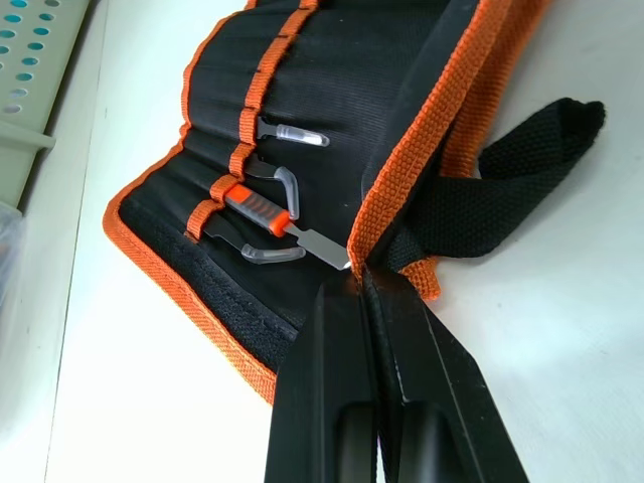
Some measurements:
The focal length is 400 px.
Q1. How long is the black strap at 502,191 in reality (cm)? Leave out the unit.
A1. 5.7

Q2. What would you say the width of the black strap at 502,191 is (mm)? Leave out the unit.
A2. 20

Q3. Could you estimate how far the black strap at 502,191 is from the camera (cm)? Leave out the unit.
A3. 9.7

